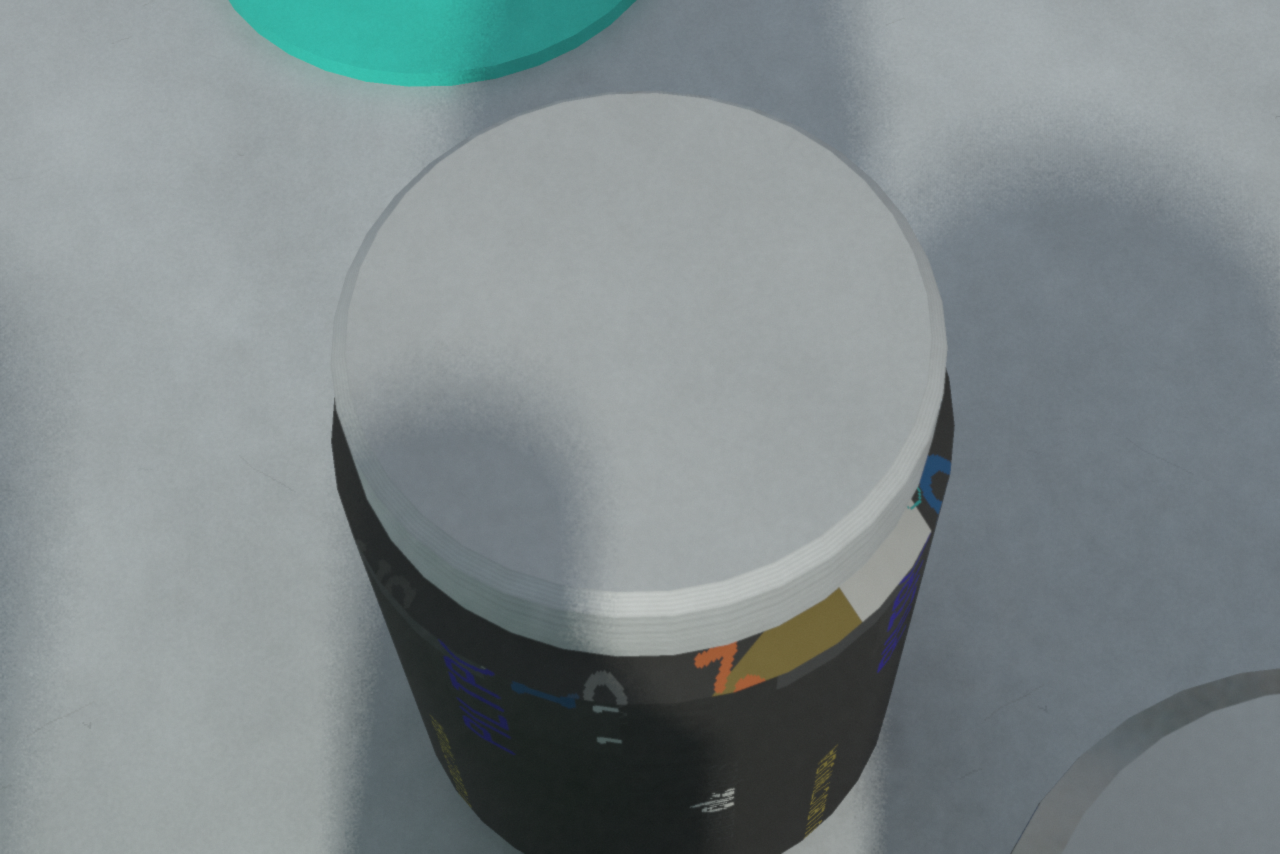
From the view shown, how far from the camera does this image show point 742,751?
227 millimetres

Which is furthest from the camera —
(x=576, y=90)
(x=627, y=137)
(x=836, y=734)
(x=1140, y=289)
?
(x=576, y=90)

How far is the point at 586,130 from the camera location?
0.221 m

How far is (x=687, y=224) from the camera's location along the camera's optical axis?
0.214m

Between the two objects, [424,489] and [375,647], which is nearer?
[424,489]

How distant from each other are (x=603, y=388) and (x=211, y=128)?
0.595ft

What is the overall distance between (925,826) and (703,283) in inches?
4.59

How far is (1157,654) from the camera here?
11.80 inches

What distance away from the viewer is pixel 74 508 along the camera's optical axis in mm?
318

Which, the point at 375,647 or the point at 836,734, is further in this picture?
the point at 375,647

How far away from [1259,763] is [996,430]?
147 millimetres

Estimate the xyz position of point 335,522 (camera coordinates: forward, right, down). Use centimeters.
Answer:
(31.5, -5.2, 1.6)

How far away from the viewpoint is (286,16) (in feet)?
1.198

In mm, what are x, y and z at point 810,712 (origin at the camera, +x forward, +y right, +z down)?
(226, 21, 35)

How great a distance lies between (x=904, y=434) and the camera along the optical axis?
20.0cm

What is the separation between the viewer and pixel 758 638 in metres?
0.206

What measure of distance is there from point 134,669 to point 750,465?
14.6cm

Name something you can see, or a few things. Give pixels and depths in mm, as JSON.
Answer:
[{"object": "jar", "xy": [644, 467], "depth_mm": 199}]
